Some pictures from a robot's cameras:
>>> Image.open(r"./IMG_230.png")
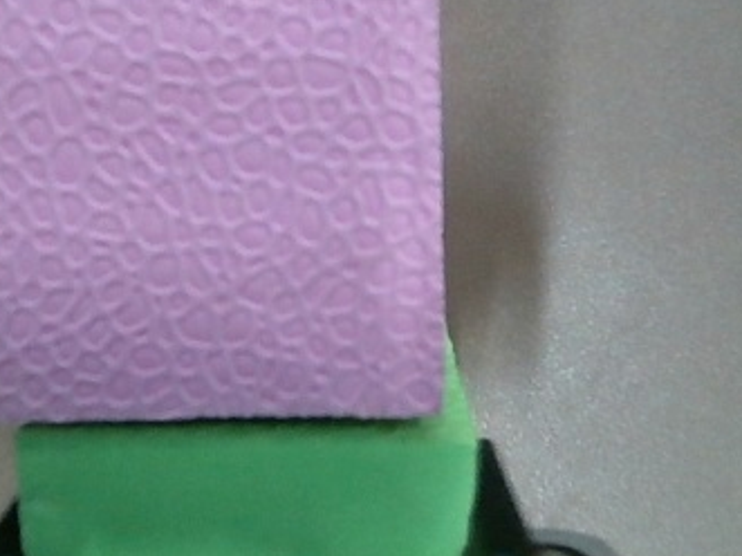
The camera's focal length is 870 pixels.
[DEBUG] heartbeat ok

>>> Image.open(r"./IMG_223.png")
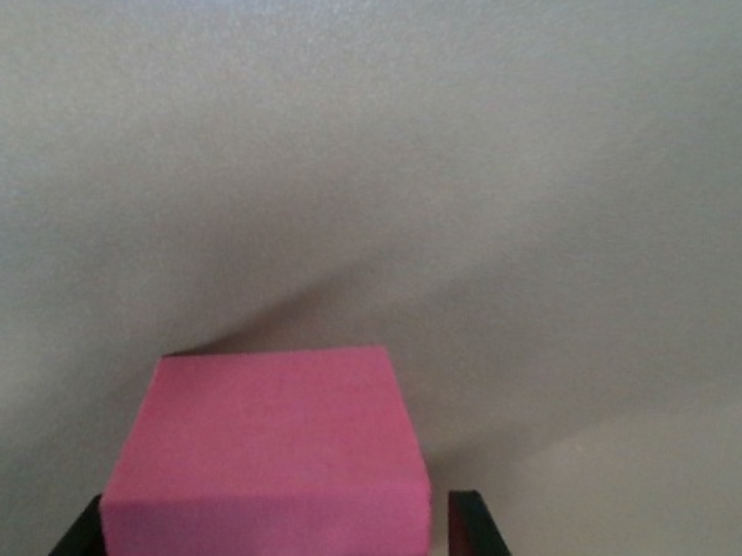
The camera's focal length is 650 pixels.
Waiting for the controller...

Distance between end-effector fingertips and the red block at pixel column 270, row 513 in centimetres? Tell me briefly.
Looks like 5.4 cm.
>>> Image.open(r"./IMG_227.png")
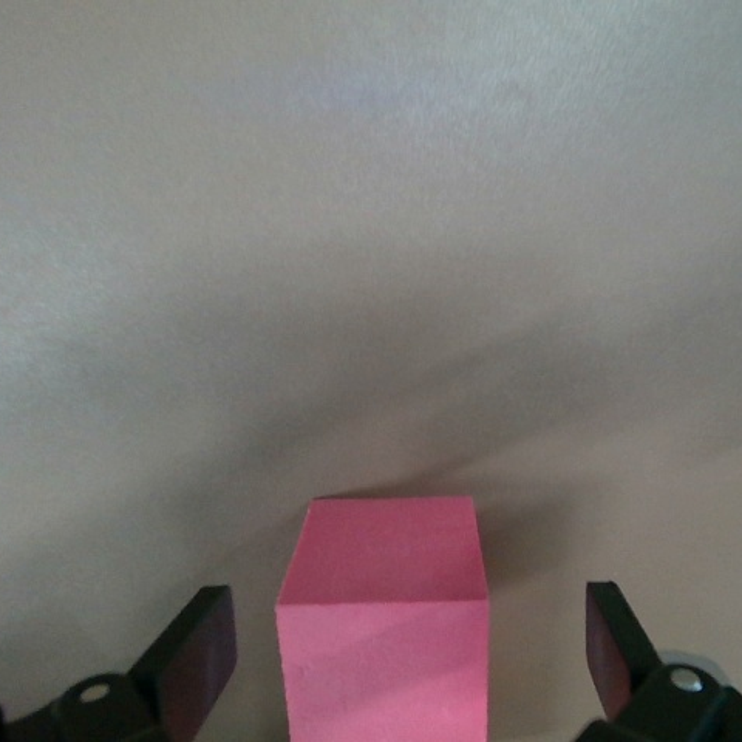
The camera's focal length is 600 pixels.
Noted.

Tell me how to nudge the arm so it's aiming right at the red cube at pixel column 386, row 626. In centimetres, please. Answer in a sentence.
Adjust 0.7 cm to the left and 1.1 cm down.
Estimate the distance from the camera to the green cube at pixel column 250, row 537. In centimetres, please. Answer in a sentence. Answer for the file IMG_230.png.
I'd estimate 10.9 cm.
